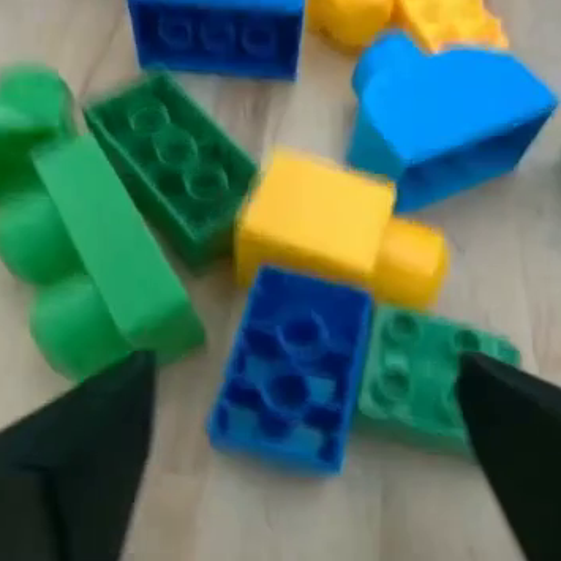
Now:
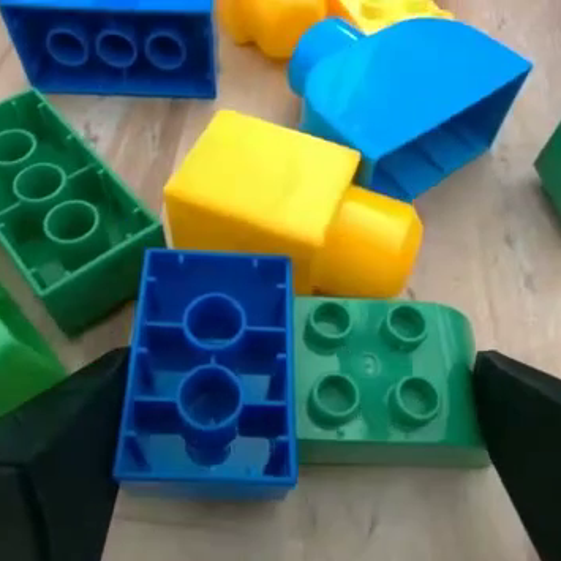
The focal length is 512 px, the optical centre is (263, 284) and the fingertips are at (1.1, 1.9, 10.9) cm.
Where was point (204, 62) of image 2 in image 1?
[290, 53]
